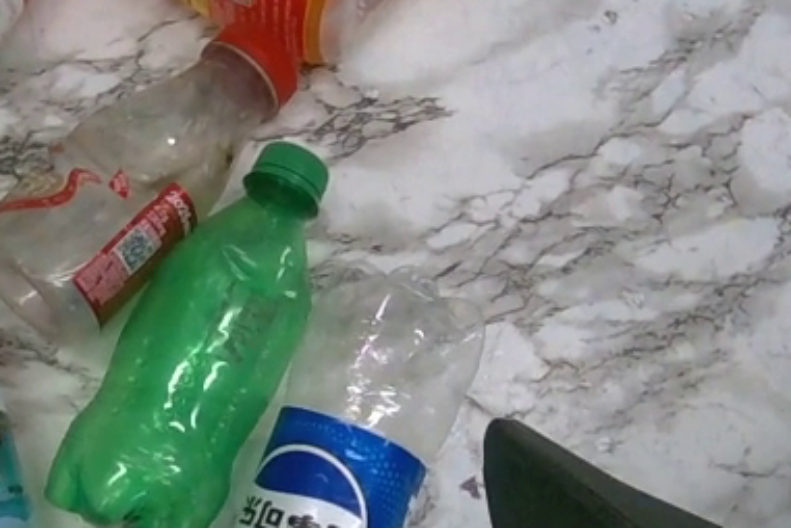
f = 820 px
- To bring the green bottle at 212,335 horizontally closer to the blue-capped Pepsi bottle at 387,360, is moving it leftward in the image the wrong way?
= yes
- Hauling the green bottle at 212,335 over to the blue-capped Pepsi bottle at 387,360, which side of the green bottle at 212,335 is the leading side, right or left?
= right
